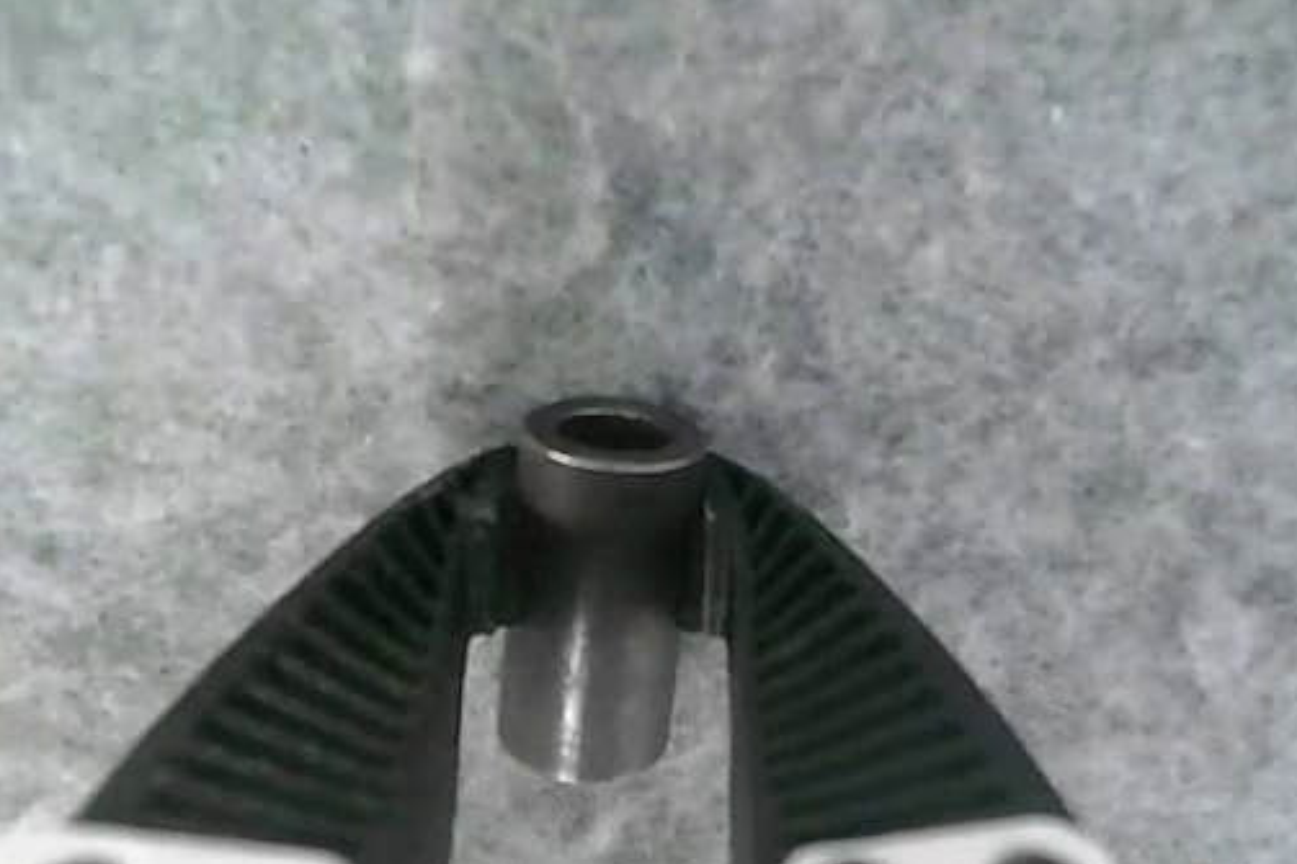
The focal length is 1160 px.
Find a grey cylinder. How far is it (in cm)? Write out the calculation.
Pixel: (607, 468)
Endpoints: (589, 779), (614, 398)
Size in pixels = √((614 − 589)² + (779 − 398)²) = 382 px
Actual size ≈ 3.7 cm
Depth = focal length × actual size / size in pixels = 1160 × 3.7 / 382 = 11.2 cm
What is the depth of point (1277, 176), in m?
0.114
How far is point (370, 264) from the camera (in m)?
0.118
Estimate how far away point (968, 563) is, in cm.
12.6
